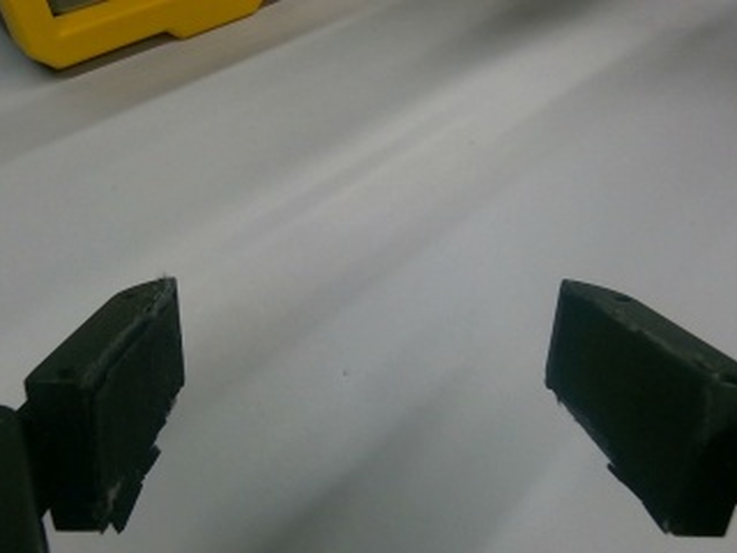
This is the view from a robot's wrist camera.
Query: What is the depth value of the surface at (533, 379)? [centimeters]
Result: 18.6
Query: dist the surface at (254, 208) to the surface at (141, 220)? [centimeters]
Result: 4.7
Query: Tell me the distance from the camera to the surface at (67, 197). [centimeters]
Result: 20.3
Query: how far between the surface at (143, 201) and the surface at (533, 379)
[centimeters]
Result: 17.2
